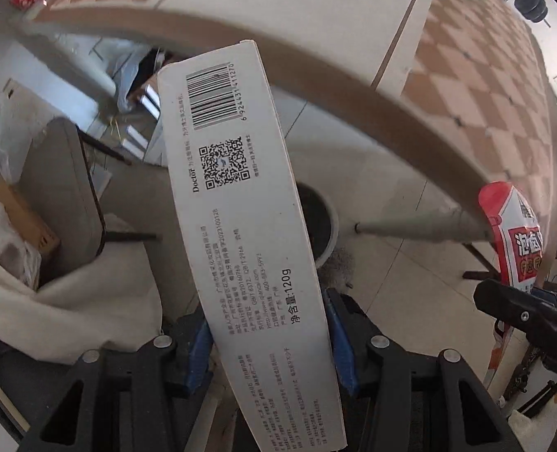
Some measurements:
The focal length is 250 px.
(1) Please determine whether the point at 98,322 is closer to the camera than the point at 164,251. Reply YES or NO.
Solution: YES
(2) In terms of distance from the camera, does the point at 336,98 exceed the point at 241,114? Reply YES or NO.
Solution: YES
(3) dist the point at 241,114 to the point at 295,88? (in millimetres) A rough figure will do.
Solution: 108
(4) Which is at less depth: the point at 421,283 or the point at 295,88?
Solution: point at 295,88
(5) Range to the point at 371,104? (in millimetres) A rough figure will do.
Solution: 176
